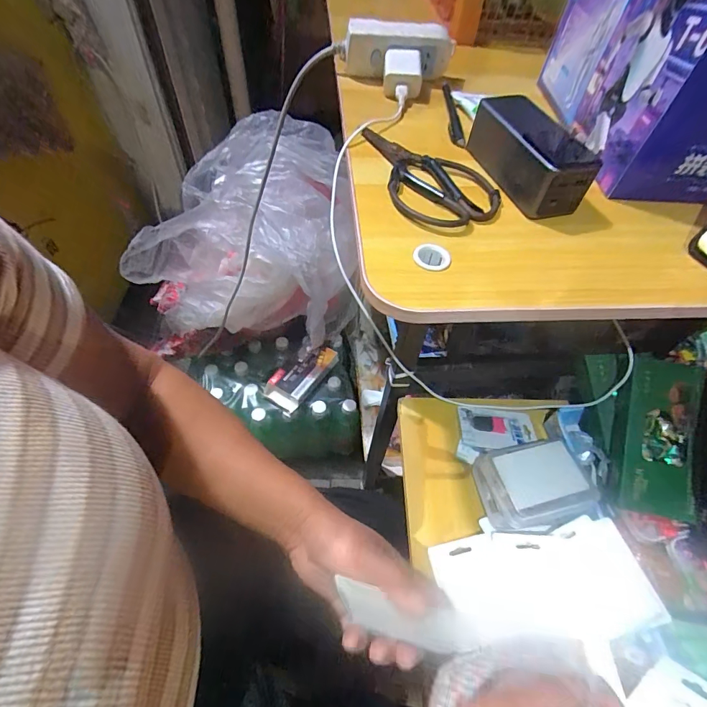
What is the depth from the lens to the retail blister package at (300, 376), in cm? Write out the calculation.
Edges: (327, 346), (274, 405)
Physical size across the line of sight: about 17.6 cm
Size in the image = sqrt((327 - 274)^2 + (405 - 346)^2) = 79 px
Focal length: about 400 px
Distance = focal length * physical size / size in the image = 400 * 17.6 / 79 = 89.1 cm
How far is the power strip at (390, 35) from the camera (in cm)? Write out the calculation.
Edges: (343, 45), (453, 51)
Physical size across the line of sight: about 13.7 cm
Size in the image = sqrt((453 - 343)^2 + (51 - 45)^2) = 110 px
Distance = focal length * physical size / size in the image = 400 * 13.7 / 110 = 49.8 cm
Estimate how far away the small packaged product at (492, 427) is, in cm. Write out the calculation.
Edges: (459, 429), (535, 433)
Physical size across the line of sight: about 10.1 cm
Size in the image = sqrt((535 - 459)^2 + (433 - 429)^2) = 76 px
Distance = focal length * physical size / size in the image = 400 * 10.1 / 76 = 53.2 cm
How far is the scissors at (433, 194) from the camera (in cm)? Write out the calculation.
Edges: (365, 140), (499, 192)
Physical size across the line of sight: about 13.7 cm
Size in the image = sqrt((499 - 365)^2 + (192 - 140)^2) = 144 px
Distance = focal length * physical size / size in the image = 400 * 13.7 / 144 = 38.1 cm
